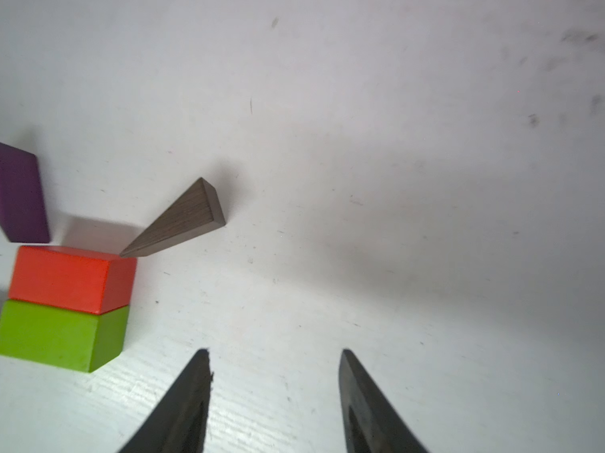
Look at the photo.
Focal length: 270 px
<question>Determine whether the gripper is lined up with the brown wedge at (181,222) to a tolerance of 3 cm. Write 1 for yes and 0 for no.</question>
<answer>0</answer>
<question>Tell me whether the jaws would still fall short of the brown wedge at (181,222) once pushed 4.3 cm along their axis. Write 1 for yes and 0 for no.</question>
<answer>1</answer>
